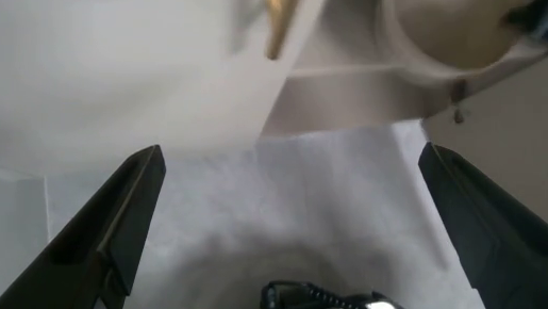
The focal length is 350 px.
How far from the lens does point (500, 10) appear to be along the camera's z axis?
15.04 inches

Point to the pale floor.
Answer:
(280, 191)

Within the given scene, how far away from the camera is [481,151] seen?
0.660 m

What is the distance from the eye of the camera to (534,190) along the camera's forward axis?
575 millimetres

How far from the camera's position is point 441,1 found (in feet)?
1.324

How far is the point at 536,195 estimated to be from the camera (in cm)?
57.3

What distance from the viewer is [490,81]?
622mm

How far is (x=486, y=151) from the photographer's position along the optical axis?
25.61 inches

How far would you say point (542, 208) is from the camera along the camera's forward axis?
1.864 ft
